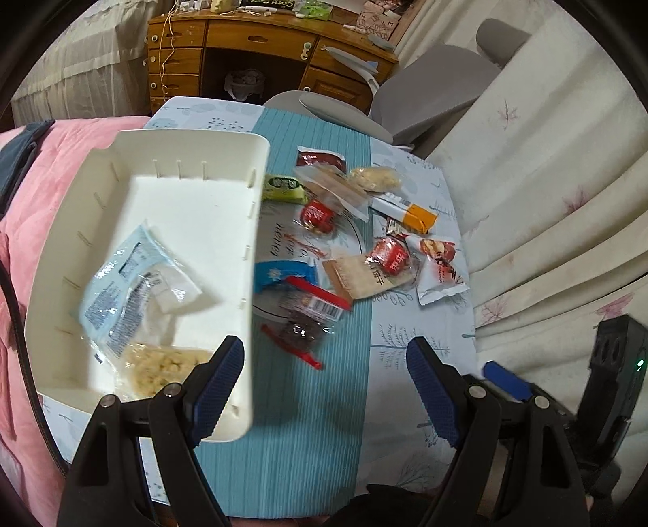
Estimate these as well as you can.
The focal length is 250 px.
Q: Which of these is closer to the viewer: the spot at (383, 154) or the spot at (320, 329)?
A: It's the spot at (320, 329).
Q: Camera distance of the pale noodle block near (162, 365)? I need it in cm. Roughly is fine.
A: 18 cm.
Q: Depth of the light-blue packet near (122, 284) from the viewer? I need it in cm. Roughly is fine.
A: Maybe 20 cm.
Q: Please report the distance between the lens and the green packet near (284, 187). I need it in cm. Roughly is fine.
A: That's 33 cm.
Q: What's the distance from my viewpoint to the red-sealed bag near (302, 330)? I need it in cm. Roughly is fine.
A: The red-sealed bag near (302, 330) sits about 27 cm away.
Q: How far off is the blue packet near (280, 276) from whoever took this picture? I need it in cm. Roughly is fine.
A: Depth: 28 cm.
Q: distance from camera to the beige cracker pack near (365, 280)? I need it in cm. Roughly is fine.
A: About 32 cm.
